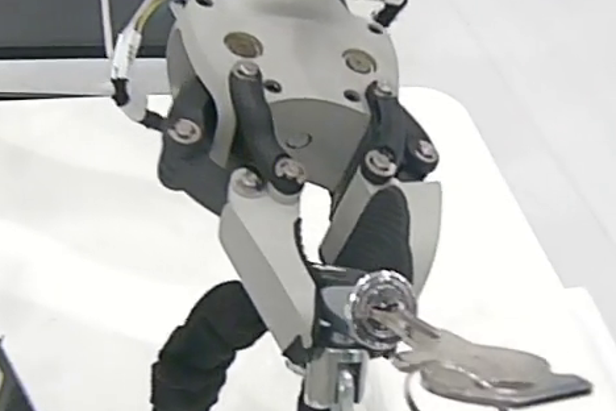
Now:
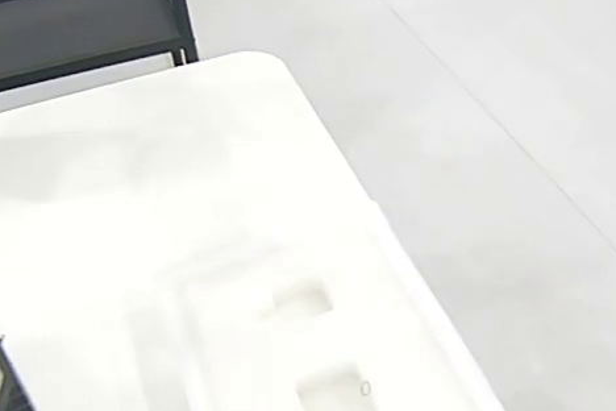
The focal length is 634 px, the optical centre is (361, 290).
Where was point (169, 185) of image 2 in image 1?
hidden
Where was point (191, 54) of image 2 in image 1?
hidden
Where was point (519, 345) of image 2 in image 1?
out of view
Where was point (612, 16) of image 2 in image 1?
out of view
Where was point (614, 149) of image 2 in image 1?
out of view
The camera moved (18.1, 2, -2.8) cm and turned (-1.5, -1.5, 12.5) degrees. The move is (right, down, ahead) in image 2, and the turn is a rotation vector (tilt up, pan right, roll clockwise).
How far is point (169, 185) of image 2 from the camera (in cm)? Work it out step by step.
In image 1: hidden, so can't triangulate
Estimated depth ~ 62.4 cm
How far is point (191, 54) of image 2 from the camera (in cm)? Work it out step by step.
In image 1: hidden, so can't triangulate
Estimated depth ~ 116.9 cm
